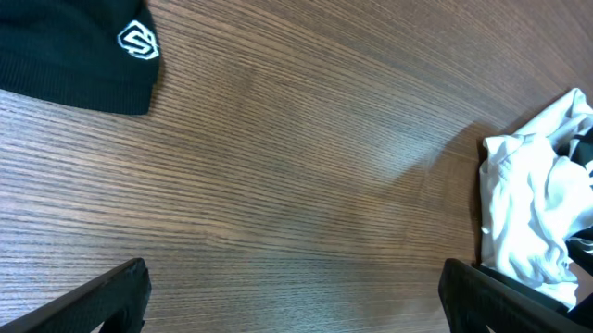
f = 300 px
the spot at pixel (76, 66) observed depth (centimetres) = 11.9
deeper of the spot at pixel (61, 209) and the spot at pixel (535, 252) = spot at pixel (535, 252)
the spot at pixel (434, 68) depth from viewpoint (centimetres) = 23.2
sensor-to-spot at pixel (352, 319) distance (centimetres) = 23.7
